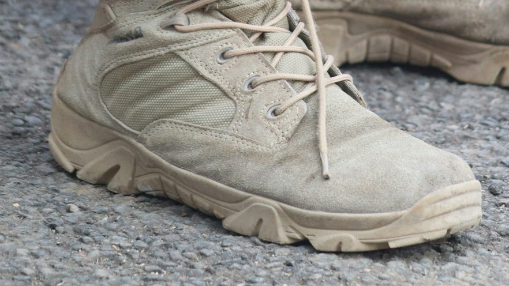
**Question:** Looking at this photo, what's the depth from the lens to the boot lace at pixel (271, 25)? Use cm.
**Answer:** About 89.9 cm from the camera.

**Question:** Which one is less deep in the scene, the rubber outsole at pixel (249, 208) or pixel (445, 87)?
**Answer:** The rubber outsole at pixel (249, 208) is closer to the camera.

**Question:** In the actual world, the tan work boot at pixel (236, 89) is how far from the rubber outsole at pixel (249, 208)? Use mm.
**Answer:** It's about 77 mm.

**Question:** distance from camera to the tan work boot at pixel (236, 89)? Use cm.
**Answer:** Roughly 87.3 cm.

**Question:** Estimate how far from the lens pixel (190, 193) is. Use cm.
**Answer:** Close to 88.3 cm.

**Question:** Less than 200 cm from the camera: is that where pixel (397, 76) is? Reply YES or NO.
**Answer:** YES

